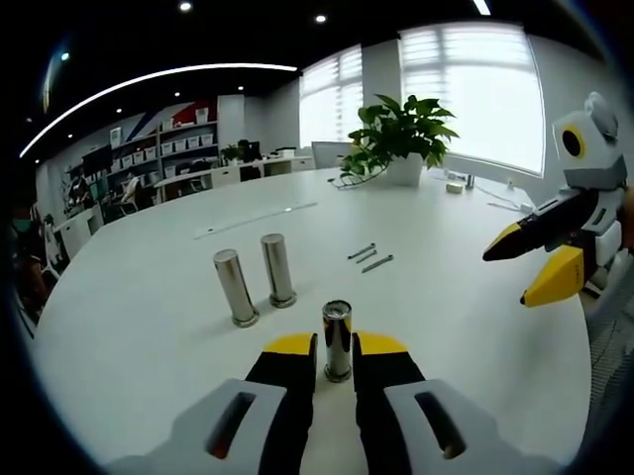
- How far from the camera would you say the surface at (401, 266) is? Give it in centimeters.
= 23.9
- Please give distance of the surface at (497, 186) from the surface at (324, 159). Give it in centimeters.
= 133.5
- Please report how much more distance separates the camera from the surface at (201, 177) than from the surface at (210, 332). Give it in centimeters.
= 331.5
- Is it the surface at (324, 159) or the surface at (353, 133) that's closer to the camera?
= surface at (353, 133)
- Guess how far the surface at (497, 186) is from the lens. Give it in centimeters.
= 99.3
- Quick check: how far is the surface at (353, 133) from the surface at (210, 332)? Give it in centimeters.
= 77.6
